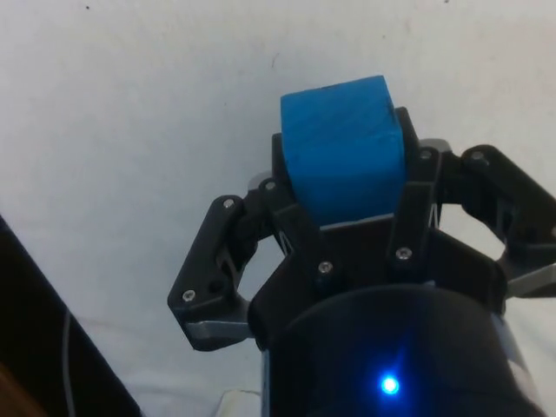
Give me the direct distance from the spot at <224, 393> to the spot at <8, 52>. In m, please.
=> 0.476 m
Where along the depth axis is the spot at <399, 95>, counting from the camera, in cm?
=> 41.0 cm
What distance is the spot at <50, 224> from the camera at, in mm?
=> 531 mm
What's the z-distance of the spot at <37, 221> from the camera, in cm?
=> 53.0 cm
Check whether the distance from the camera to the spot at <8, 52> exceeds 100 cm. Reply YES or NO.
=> NO
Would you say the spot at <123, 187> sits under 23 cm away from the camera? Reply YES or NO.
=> NO
